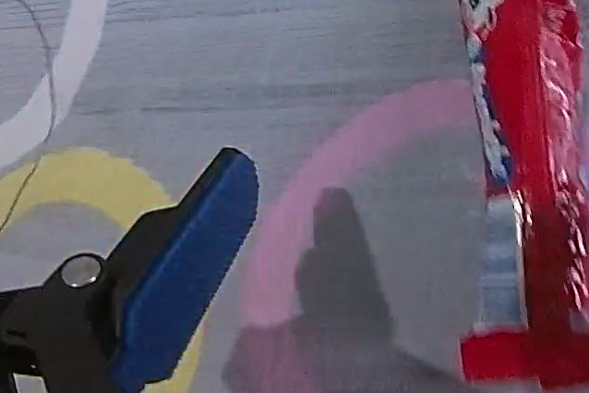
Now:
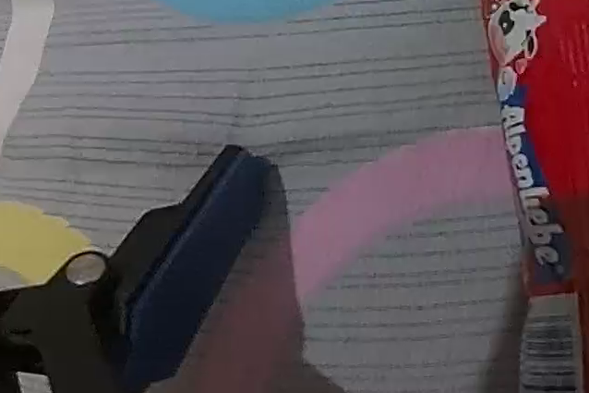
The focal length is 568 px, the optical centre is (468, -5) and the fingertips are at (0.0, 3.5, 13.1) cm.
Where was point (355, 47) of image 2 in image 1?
[361, 16]
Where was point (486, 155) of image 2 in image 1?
[460, 99]
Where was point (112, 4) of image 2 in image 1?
out of view
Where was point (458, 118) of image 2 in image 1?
[440, 70]
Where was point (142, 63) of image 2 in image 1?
[193, 33]
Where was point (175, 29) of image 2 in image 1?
[220, 4]
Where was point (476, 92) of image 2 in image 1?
[454, 51]
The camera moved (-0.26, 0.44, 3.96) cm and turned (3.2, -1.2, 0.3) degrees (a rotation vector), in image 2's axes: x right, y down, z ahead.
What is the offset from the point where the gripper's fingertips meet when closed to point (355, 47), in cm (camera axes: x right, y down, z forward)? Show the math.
In image 1: (361, 16)
Lens distortion: small
Corrected for the turn = (361, 16) rotated by (-3.2, 1.2, -0.3) degrees = (373, 48)
Shift in x = 373 - 355 = 18 px
Pixels from centre = 373 - 468 = -95 px
Depth = (focal length * move right - pixels from centre * move ahead) / shift = (568 * (-0.26) - (-95) * 3.96) / 18 = (-147.68 - (-376.2)) / 18 = 228.52 / 18 = 12.7 cm
Right of the camera = (x - centre x) * depth / focal length = (355 - 468) * 12.7 / 568 = -2.5 cm
Down from the camera = (y - centre y) * depth / focal length = (47 - (-5)) * 12.7 / 568 = 1.2 cm
From the fingertips = (right, down, depth) - fingertips = (-2.5, 1.2, 12.7) - (0.0, 3.5, 13.1) = (-2.5, -2.3, -0.4) cm
Would closing now pinch that exact spot? no
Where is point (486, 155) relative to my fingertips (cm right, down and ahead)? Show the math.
In image 1: (460, 99)
Lens distortion: too large to triangulate
Estimated depth ≈ 11.0 cm
Right of the camera = (x - centre x) * depth / focal length = (486 - 468) * 11.0 / 568 = 0.3 cm
Down from the camera = (y - centre y) * depth / focal length = (155 - (-5)) * 11.0 / 568 = 3.1 cm
From the fingertips = (right, down, depth) - fingertips = (0.3, 3.1, 11.0) - (0.0, 3.5, 13.1) = (0.3, -0.4, -2.1) cm
Would closing now pinch that exact spot? yes
